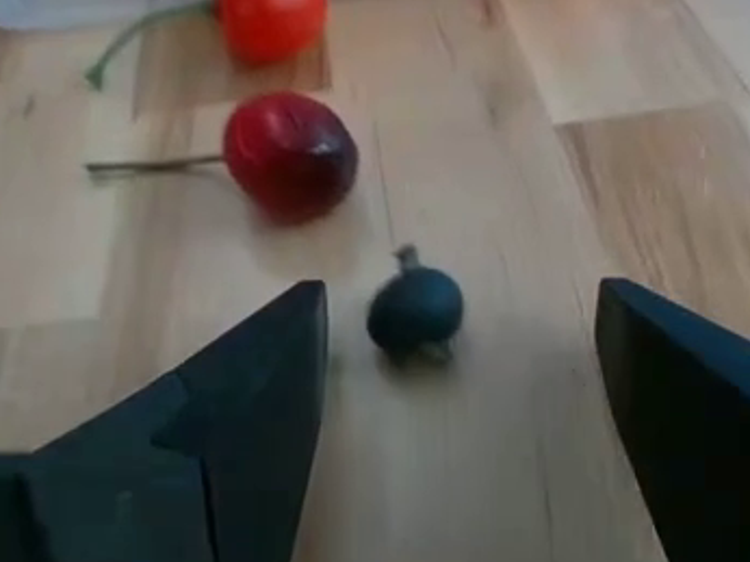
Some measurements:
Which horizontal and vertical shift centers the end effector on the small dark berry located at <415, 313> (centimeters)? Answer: left 0.9 cm, then down 0.2 cm
